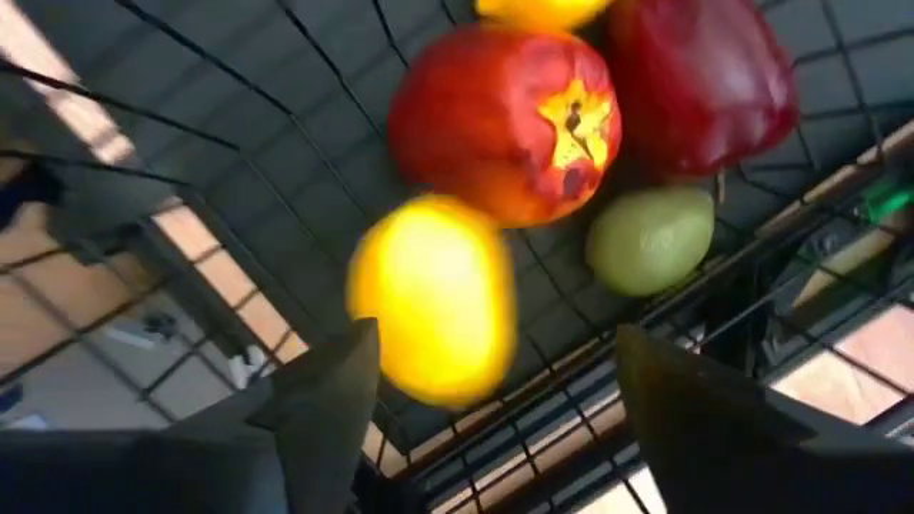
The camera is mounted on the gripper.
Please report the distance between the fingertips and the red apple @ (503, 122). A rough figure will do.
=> Looks like 7 cm.
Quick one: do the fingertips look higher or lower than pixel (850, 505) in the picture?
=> In the picture, the fingertips appear higher than pixel (850, 505).
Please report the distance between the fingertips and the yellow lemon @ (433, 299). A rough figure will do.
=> Looks like 4 cm.
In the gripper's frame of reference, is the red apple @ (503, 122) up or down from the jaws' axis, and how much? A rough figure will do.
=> It's 5 cm up in the gripper's frame.
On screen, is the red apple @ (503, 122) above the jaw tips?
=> Yes.
